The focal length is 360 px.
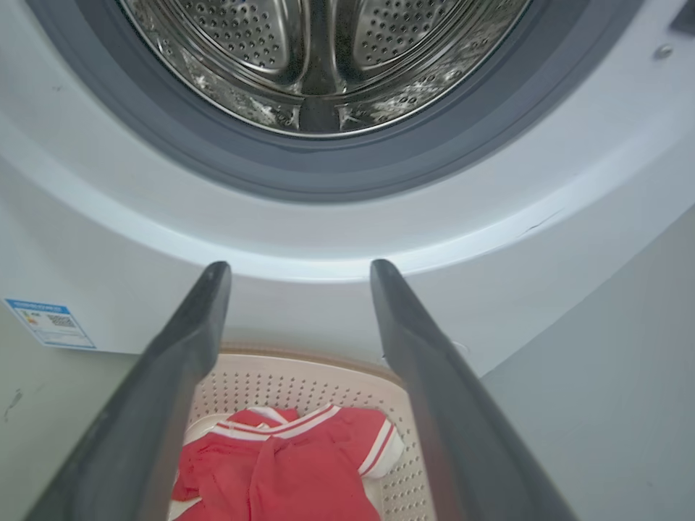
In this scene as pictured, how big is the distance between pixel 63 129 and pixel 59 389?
366 millimetres

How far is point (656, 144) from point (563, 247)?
0.099 metres

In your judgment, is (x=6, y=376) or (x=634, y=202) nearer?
(x=634, y=202)

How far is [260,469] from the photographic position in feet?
1.092

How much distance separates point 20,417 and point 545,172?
0.617 metres

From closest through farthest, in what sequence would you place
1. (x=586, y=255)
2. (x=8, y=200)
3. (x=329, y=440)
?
(x=8, y=200), (x=586, y=255), (x=329, y=440)

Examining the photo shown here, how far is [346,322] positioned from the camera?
389mm

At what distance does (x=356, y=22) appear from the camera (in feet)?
1.691

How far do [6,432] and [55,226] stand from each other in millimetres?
309

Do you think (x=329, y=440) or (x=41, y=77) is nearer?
(x=41, y=77)

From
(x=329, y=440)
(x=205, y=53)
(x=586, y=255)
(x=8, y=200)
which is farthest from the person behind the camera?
(x=205, y=53)

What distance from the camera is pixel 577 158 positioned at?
0.268 meters

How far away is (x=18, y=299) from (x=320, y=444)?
14.27 inches

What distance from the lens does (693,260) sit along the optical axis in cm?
89.0

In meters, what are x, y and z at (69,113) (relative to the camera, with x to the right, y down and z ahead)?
(-0.190, -0.100, 0.216)

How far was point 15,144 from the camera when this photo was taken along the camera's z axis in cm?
21.9

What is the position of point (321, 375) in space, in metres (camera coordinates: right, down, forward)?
(-0.029, 0.125, 0.387)

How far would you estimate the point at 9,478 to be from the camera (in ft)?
1.144

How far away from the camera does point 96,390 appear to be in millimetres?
423

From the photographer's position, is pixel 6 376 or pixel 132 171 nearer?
pixel 132 171

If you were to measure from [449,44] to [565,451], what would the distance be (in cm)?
60.8

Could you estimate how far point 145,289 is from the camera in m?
0.332

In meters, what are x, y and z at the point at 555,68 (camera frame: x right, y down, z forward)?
(0.123, -0.114, 0.217)
